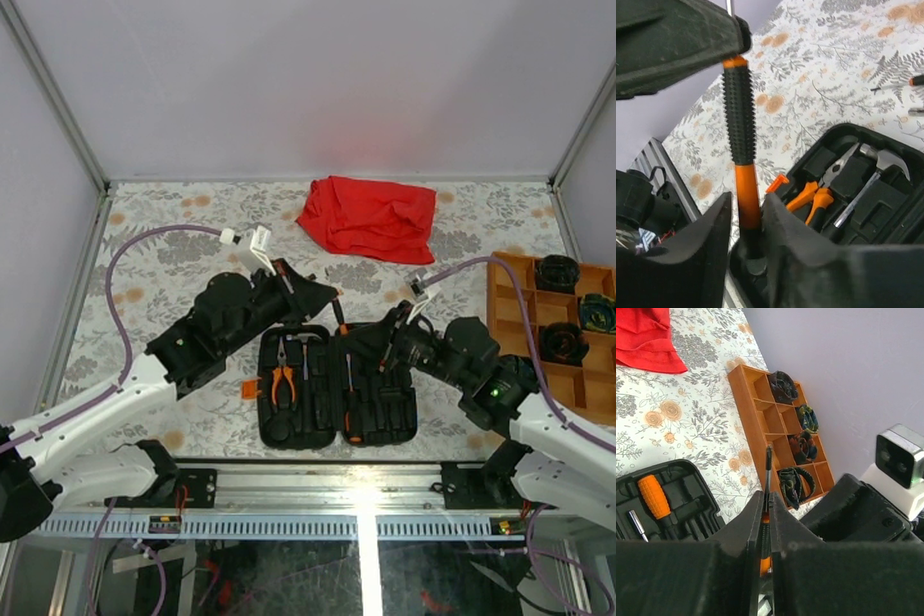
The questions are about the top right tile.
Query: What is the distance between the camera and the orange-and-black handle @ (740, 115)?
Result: 0.121 meters
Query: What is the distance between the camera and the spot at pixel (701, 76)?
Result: 0.750 meters
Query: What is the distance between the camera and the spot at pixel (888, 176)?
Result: 0.329 meters
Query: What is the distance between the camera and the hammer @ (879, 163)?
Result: 0.336 meters
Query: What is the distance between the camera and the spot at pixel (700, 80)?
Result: 0.753 meters
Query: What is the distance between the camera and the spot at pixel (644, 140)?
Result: 0.744 meters
